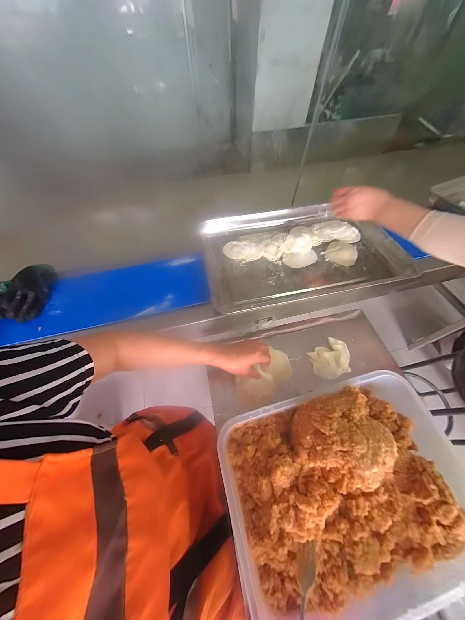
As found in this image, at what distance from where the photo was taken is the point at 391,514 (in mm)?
311

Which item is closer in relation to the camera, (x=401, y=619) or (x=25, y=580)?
(x=25, y=580)

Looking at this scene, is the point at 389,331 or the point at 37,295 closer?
the point at 37,295

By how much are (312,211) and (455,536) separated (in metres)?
0.808

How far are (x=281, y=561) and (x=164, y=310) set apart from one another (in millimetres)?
527

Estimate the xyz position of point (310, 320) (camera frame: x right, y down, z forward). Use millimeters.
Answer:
(241, 32, 617)

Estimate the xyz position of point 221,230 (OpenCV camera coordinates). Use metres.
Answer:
(-0.040, -0.281, 0.702)

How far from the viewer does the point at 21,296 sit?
0.531 metres

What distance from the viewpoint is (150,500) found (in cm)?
24.8

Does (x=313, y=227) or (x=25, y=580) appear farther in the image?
(x=313, y=227)

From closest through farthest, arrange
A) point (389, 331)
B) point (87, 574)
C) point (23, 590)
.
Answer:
point (23, 590) → point (87, 574) → point (389, 331)

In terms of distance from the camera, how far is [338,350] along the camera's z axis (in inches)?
20.85

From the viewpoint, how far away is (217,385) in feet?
1.729

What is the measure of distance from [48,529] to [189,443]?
329mm

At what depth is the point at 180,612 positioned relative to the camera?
11.53 inches

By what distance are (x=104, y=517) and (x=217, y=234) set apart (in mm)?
681

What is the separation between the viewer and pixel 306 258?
2.070ft

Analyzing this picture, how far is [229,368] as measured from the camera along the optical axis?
0.406m

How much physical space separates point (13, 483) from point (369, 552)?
1.464 feet

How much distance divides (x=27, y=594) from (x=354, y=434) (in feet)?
1.147

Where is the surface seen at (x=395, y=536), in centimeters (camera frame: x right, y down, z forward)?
(25.0, 34.7, 30.5)

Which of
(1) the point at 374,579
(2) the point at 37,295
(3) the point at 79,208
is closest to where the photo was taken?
(1) the point at 374,579

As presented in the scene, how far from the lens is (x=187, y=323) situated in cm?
54.0
